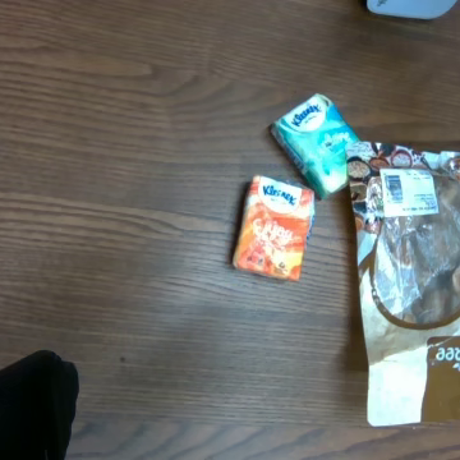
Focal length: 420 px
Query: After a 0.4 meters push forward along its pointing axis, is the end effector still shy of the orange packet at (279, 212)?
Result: No.
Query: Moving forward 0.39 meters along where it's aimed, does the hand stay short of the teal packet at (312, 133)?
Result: No.
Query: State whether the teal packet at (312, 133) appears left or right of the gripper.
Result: Right, as far as I can tell.
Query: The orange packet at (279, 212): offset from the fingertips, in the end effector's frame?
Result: Go 0.009 meters to the right, 0.056 meters down and 0.223 meters forward.
